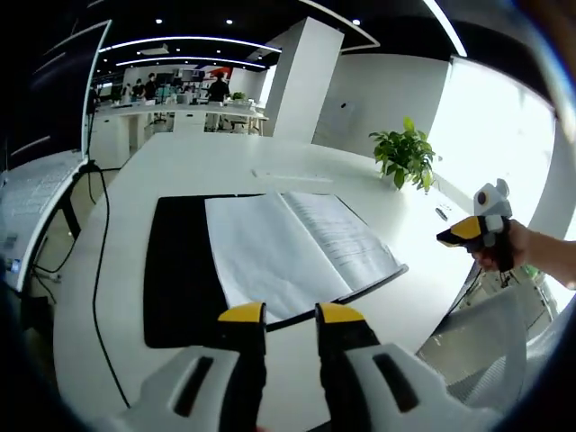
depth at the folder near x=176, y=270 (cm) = 23.1
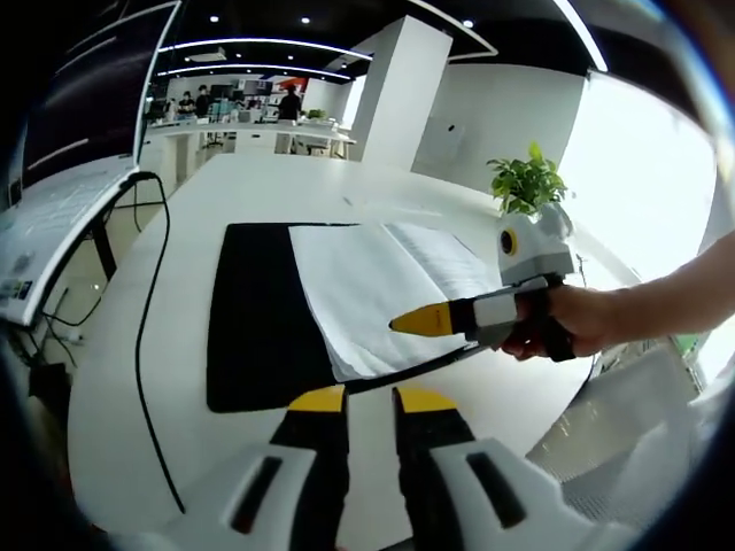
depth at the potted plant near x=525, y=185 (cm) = 75.3
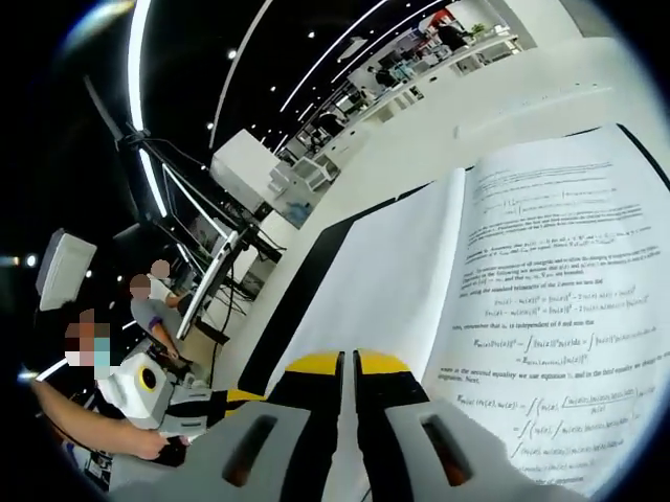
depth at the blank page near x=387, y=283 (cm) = 17.6
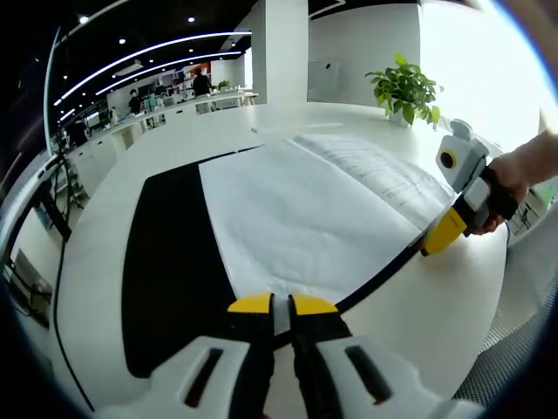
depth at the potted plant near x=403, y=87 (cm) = 54.4
